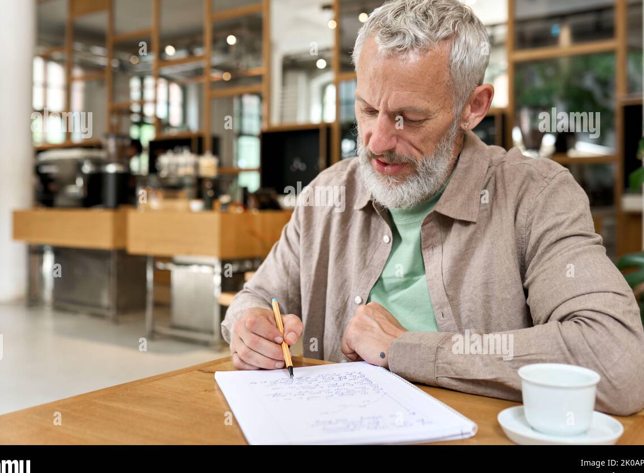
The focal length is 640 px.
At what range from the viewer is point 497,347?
3.40 ft

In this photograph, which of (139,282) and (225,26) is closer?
(139,282)

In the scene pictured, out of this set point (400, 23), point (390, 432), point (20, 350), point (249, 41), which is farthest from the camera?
point (249, 41)

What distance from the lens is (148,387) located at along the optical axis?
39.2 inches

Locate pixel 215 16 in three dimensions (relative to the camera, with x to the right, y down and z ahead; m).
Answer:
(-1.32, -2.74, 7.85)

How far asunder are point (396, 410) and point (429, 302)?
50cm

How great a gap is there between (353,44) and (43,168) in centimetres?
601

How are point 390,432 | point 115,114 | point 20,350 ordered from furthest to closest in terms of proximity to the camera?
1. point 115,114
2. point 20,350
3. point 390,432

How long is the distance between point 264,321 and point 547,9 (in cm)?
530

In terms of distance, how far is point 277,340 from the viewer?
1130 mm

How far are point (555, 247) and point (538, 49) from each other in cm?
490

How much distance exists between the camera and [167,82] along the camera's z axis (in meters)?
8.41

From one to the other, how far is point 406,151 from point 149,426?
0.76 m

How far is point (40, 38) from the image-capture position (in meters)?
10.8

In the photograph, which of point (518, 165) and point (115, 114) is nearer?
point (518, 165)

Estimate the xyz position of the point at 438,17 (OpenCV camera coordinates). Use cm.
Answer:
(23, -44, 127)

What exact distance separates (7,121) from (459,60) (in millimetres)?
6751

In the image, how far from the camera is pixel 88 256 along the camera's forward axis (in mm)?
5867

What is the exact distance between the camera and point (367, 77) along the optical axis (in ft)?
4.21

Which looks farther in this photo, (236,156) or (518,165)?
(236,156)

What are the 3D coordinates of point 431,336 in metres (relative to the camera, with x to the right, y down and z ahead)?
(0.18, 0.17, 1.06)

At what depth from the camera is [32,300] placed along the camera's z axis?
21.6 ft

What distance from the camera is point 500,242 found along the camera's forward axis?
4.24 ft
